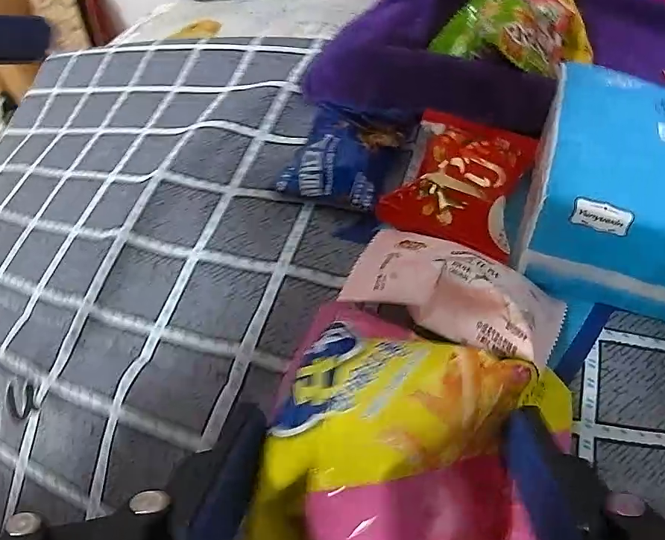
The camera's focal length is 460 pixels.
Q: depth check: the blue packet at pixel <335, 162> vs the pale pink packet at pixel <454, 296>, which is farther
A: The blue packet
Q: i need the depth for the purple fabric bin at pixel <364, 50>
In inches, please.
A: 9 in
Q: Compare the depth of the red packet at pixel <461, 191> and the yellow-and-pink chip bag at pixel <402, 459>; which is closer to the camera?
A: The yellow-and-pink chip bag
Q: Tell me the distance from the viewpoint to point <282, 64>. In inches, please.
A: 11 in
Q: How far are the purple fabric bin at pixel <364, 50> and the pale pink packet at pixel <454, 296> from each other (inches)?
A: 6 in
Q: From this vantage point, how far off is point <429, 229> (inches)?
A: 7 in
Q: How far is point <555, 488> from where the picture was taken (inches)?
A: 3 in
